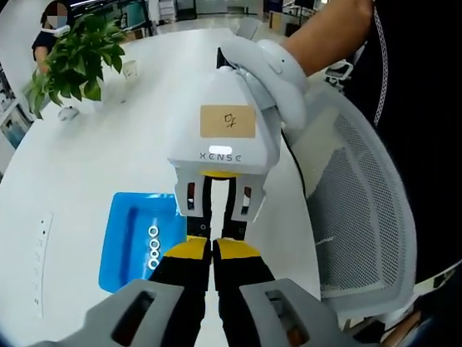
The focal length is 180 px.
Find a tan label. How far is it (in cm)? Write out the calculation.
Position in the image: (222, 121)
Opposite edges: (200, 121), (255, 121)
Apparent size = 255 - 200 = 55 px
Real size ~ 2.6 cm
Depth = focal length * real size / apparent size = 180 * 2.6 / 55 = 8.5 cm
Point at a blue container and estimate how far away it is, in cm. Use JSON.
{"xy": [146, 225], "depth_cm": 28.1}
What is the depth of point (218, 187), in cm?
32.4
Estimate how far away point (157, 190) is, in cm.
32.7
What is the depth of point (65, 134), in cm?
46.9
